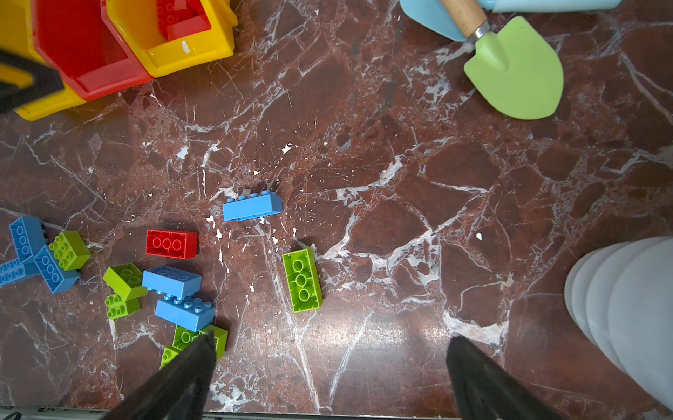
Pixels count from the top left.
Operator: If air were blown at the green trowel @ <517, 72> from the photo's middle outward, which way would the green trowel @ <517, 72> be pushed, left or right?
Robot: right
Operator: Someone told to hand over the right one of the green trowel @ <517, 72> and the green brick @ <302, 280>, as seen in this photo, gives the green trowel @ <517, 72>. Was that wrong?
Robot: no
